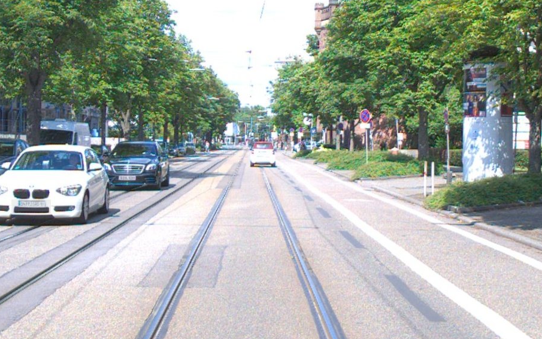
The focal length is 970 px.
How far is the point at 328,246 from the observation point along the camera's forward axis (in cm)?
1448

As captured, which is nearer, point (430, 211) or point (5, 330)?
point (5, 330)

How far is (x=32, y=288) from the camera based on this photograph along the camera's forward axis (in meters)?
10.0

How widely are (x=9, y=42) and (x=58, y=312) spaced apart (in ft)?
87.2

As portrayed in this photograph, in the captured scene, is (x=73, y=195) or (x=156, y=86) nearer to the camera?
(x=73, y=195)

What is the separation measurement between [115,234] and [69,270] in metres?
4.55

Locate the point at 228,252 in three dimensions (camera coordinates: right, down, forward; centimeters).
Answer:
(-60, 110, 1353)

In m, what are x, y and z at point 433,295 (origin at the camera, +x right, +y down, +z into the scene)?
(1.67, 1.23, 10.02)

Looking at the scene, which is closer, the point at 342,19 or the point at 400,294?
the point at 400,294

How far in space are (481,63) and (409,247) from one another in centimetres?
1637

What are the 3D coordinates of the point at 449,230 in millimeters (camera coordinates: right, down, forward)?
(3320, 1074, 18087)

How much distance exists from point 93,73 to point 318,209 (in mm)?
28595

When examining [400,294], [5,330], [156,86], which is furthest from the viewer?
[156,86]

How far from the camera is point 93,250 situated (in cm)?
1363

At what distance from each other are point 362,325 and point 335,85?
206ft

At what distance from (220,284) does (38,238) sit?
6005 millimetres

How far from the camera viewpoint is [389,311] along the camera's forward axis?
8.90m

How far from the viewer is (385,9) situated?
43334 mm

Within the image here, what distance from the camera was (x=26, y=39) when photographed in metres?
32.8

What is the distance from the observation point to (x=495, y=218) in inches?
816

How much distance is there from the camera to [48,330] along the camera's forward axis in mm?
7880

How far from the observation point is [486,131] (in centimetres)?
2995

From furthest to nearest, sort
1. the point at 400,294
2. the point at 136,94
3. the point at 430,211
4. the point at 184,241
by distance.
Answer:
the point at 136,94, the point at 430,211, the point at 184,241, the point at 400,294
